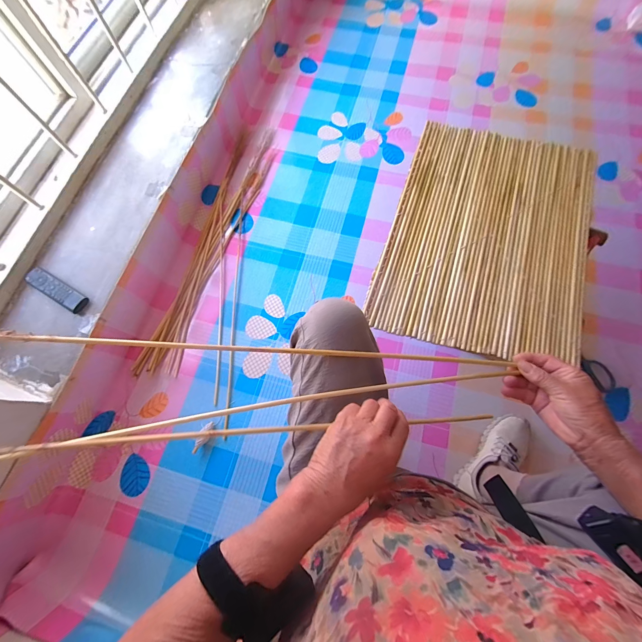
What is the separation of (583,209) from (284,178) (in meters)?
0.76

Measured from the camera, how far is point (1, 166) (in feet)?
2.04

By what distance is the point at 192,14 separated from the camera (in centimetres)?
94.0

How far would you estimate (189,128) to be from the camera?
81.6 cm

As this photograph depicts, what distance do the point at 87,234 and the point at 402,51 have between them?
3.985ft

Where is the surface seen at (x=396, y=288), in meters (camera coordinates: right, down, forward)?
(0.137, -0.058, 0.529)

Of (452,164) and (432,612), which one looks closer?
(432,612)

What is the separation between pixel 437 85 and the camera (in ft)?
3.33

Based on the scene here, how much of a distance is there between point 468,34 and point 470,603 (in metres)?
1.54

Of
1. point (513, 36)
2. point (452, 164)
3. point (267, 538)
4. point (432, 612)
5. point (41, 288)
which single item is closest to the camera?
point (432, 612)

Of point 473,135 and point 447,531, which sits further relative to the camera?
point 473,135

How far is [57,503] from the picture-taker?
0.66 metres

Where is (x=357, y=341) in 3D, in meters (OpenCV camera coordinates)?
(0.046, 0.026, 0.376)

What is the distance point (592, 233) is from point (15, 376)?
3.822 ft

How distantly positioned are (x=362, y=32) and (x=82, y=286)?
128.1cm

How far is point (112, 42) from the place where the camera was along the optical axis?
2.524 ft

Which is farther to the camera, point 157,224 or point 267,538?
point 157,224

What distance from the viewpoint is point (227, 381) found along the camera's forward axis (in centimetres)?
74.7

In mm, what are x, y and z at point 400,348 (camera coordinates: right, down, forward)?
(206, 71, 760)

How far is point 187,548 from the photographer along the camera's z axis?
64.9 cm

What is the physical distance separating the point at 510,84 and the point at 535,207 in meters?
0.80

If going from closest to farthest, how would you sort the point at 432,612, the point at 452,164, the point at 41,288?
the point at 432,612 → the point at 452,164 → the point at 41,288

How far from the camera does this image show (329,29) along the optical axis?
1.10 meters
